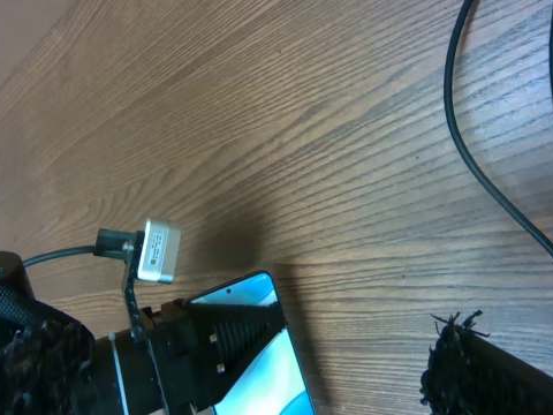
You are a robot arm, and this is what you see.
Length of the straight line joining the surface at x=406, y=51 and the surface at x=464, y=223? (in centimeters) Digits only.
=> 12.5
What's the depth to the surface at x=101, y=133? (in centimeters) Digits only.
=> 47.2
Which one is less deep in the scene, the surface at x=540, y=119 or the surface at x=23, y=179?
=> surface at x=540, y=119
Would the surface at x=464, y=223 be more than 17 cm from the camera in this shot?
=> Yes.
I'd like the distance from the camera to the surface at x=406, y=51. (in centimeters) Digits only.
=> 26.3
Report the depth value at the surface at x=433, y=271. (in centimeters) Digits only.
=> 27.1
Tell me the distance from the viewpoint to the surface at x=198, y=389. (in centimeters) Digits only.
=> 23.0
